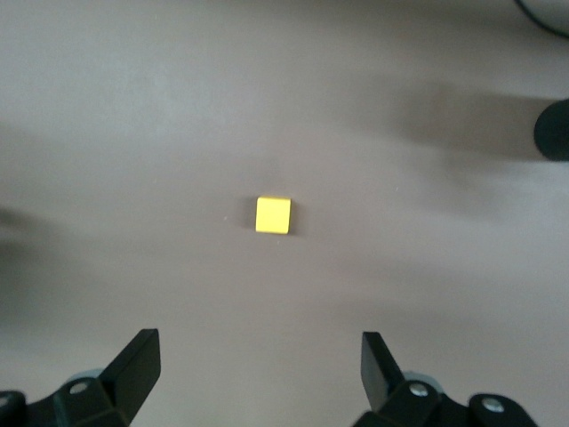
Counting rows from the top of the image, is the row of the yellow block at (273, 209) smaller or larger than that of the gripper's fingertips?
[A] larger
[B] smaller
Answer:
[B]
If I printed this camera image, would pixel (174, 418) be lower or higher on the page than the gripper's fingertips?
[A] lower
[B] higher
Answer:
[A]
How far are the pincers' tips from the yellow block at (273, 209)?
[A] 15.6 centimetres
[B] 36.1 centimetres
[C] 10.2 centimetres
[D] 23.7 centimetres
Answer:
[B]
